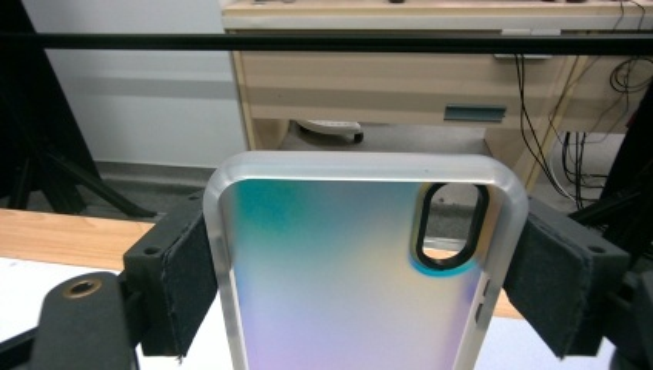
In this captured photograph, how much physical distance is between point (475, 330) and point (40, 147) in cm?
161.0

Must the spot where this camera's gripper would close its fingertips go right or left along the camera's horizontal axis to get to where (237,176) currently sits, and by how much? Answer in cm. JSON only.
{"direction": "left", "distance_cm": 2.7}

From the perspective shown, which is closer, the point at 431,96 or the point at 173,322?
the point at 173,322

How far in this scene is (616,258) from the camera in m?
0.060

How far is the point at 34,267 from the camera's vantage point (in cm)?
36.8

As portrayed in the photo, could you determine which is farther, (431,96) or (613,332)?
(431,96)

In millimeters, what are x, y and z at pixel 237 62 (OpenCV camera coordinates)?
(-337, -470, 1286)

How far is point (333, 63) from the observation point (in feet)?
4.041

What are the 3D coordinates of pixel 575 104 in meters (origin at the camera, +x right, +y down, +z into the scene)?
(0.879, -0.283, 1.168)

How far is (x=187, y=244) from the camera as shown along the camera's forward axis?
0.069 m

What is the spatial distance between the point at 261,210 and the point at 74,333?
0.125 feet

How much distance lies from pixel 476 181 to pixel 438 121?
1315 mm

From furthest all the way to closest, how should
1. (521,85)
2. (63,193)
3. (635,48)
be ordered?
(63,193), (521,85), (635,48)

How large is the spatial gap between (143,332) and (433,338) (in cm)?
7.3

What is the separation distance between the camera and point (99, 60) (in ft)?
4.431

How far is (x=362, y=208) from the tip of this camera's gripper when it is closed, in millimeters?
36

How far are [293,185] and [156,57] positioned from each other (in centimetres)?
148.1

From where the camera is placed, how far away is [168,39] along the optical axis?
0.934 metres

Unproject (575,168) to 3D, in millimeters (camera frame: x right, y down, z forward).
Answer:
(1054, -66, 1401)

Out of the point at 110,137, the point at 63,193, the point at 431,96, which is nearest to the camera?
the point at 431,96

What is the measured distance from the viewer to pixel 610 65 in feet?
3.550

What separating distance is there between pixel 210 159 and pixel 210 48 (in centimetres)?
71.5

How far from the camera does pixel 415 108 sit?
1.285m

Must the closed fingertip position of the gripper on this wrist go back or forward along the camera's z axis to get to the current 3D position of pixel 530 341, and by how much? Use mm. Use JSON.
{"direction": "forward", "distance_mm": 169}

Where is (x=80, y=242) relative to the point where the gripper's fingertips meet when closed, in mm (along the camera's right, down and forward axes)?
(-322, 68, 312)

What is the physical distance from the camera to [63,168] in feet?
4.300

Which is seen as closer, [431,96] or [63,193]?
[431,96]
